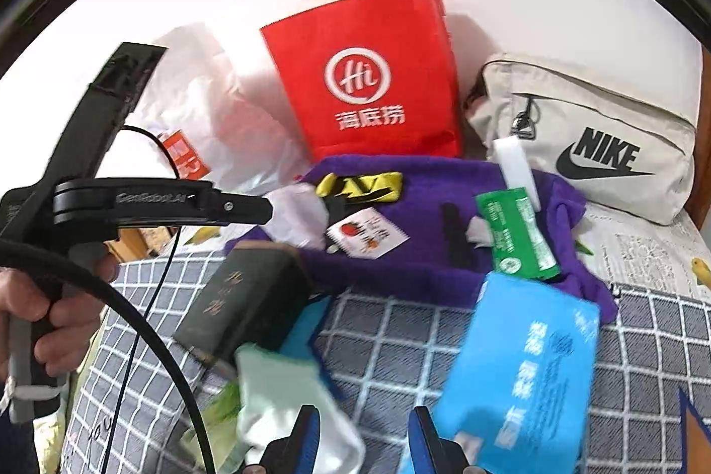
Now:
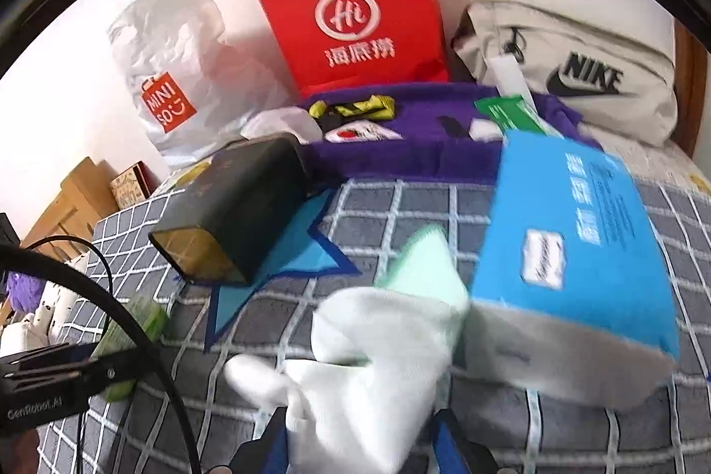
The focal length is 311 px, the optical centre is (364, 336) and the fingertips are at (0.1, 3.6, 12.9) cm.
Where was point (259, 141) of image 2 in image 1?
[265, 246]
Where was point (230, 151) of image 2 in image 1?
[239, 253]
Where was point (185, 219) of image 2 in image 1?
[203, 339]
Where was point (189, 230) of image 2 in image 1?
[206, 351]
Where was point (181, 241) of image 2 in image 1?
[200, 351]
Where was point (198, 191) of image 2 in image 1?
[211, 308]
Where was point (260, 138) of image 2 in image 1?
[267, 237]
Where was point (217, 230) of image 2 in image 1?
[228, 353]
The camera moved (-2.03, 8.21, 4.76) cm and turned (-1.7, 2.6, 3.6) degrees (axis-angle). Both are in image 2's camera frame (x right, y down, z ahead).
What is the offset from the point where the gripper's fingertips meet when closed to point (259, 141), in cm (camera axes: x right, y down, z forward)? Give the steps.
Same point in image 1: (265, 246)
Lens distortion: too large to triangulate
Depth by eye ≈ 20.9 cm
Right of the camera ≈ -8.7 cm
Down from the camera ≈ -16.1 cm
From the fingertips = (right, down, depth) − fingertips = (-8.7, -16.1, 20.9) − (0.1, 3.6, 12.9) = (-8.8, -19.7, 8.0) cm
Between the fingers? no
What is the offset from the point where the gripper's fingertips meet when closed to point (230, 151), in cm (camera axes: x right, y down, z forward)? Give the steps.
Same point in image 1: (239, 253)
Lens distortion: too large to triangulate
Depth by eye ≈ 21.5 cm
Right of the camera ≈ -11.6 cm
Down from the camera ≈ -16.0 cm
From the fingertips = (right, down, depth) − fingertips = (-11.6, -16.0, 21.5) − (0.1, 3.6, 12.9) = (-11.7, -19.6, 8.6) cm
Between the fingers? no
